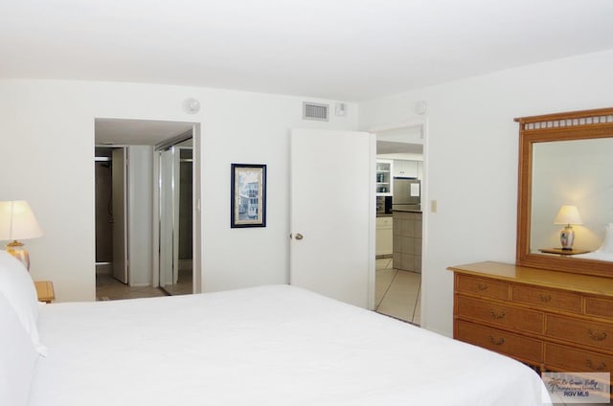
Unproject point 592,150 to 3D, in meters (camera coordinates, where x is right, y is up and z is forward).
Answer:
(1.99, 0.36, 3.34)

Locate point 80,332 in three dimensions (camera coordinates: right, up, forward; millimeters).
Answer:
(-1052, -605, 2236)

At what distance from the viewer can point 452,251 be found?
430cm

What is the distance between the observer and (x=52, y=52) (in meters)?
3.38

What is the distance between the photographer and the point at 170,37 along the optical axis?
10.1ft

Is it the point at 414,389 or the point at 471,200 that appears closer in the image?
the point at 414,389

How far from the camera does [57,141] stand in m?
4.21

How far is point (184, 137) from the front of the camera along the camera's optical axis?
17.5ft

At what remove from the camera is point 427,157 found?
14.8ft

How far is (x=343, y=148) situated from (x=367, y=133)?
0.34m

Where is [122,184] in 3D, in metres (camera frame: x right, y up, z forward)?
(-2.61, 0.26, 6.80)

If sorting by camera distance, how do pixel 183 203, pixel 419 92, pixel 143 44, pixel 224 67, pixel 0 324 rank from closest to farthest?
pixel 0 324 < pixel 143 44 < pixel 224 67 < pixel 419 92 < pixel 183 203

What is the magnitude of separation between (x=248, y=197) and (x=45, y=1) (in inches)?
106

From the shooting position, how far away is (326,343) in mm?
2115

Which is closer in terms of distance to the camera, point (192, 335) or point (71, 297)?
point (192, 335)

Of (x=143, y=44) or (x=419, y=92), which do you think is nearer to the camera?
(x=143, y=44)

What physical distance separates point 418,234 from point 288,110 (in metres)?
3.65

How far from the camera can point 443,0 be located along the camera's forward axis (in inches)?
96.6

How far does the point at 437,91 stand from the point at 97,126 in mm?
3416

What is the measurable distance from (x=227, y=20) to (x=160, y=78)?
1645 mm

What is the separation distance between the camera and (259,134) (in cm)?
492

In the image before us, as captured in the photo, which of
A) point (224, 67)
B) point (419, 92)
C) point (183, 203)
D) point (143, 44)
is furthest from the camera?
point (183, 203)

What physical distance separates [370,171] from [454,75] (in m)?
1.56
